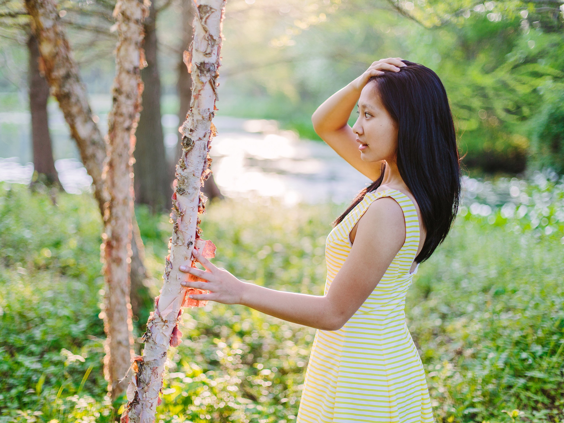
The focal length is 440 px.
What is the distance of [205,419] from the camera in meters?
2.57

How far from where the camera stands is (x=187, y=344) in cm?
377

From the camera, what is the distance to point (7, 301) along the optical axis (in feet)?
11.2

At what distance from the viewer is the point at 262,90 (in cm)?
4154

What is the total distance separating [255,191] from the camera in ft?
40.0

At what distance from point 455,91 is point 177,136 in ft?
19.7

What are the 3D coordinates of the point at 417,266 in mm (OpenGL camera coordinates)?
(567, -232, -1835)

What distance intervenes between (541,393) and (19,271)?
4.37m

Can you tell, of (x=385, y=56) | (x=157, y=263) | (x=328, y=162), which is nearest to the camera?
(x=157, y=263)

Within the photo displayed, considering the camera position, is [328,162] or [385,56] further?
[328,162]

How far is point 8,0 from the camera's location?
3.19 meters

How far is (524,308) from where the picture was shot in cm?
382

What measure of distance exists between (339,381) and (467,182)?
1276 centimetres

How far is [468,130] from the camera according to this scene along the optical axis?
1316cm

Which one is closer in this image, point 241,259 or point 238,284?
point 238,284

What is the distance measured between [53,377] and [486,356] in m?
3.17

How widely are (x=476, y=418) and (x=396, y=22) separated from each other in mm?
6327

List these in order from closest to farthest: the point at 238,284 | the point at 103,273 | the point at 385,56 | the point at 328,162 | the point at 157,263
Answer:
the point at 238,284 < the point at 103,273 < the point at 157,263 < the point at 385,56 < the point at 328,162

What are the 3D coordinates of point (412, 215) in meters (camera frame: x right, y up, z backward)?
(0.42, -0.01, -1.43)

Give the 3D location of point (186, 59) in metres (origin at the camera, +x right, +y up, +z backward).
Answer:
(-0.32, 0.51, -1.46)

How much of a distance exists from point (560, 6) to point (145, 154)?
6512mm

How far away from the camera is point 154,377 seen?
158 centimetres

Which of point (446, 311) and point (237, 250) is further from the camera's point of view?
point (237, 250)
